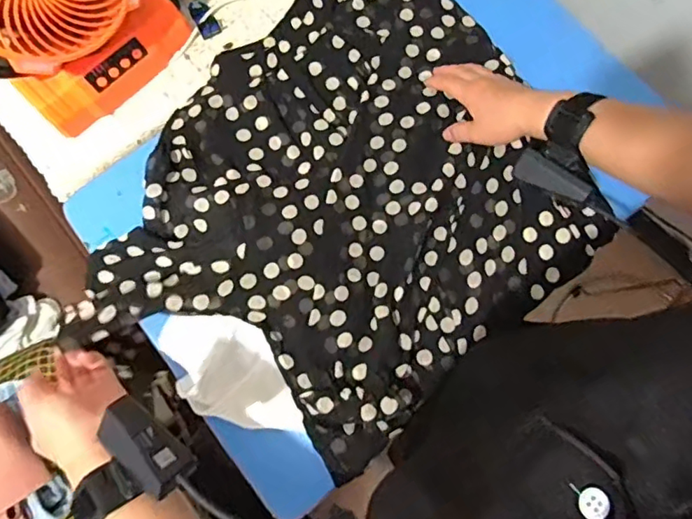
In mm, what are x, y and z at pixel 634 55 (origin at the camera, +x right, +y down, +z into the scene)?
(536, -379, 943)

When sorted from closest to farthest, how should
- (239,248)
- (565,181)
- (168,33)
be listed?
(565,181)
(239,248)
(168,33)

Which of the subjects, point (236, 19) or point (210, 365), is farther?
point (236, 19)

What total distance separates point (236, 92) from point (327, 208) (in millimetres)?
174

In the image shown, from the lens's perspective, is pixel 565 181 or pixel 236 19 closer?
pixel 565 181

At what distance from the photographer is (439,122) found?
1.944 ft

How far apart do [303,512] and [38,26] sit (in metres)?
0.508

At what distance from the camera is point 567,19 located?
0.622 meters

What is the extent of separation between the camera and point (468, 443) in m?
0.542

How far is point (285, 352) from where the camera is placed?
0.550 meters

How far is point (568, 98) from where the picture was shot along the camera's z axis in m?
0.448

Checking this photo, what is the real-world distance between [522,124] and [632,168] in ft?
0.342

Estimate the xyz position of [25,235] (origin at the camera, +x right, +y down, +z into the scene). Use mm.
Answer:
(-546, -49, 954)

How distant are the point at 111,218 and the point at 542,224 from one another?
45.8cm

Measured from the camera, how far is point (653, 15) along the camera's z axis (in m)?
0.839

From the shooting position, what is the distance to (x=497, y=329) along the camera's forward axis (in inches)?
22.14

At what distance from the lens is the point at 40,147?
2.055 feet

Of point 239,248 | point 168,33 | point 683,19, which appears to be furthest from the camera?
point 683,19

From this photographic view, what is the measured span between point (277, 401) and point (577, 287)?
101.3cm

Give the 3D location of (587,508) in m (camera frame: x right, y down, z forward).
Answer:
(0.085, 0.085, 0.204)

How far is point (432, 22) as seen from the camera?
60.2 centimetres

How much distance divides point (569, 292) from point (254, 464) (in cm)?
104.3

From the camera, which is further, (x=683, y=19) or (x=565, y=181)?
(x=683, y=19)
